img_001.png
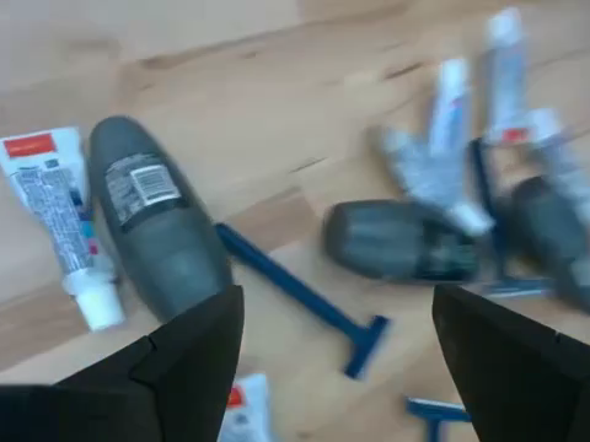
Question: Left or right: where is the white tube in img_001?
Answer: Left

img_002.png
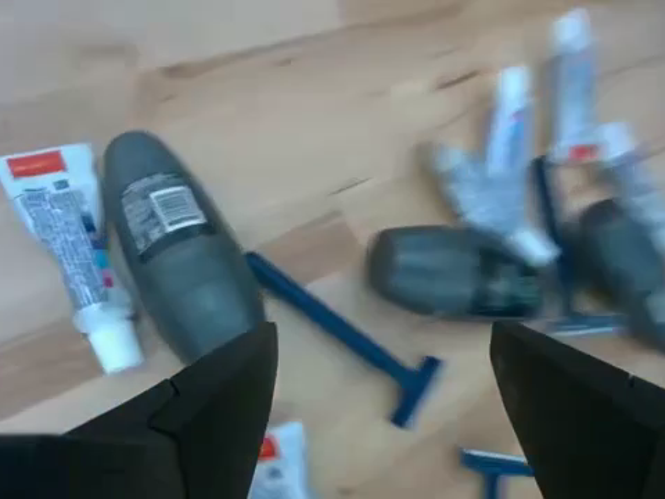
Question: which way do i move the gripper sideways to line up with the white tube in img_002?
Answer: Left

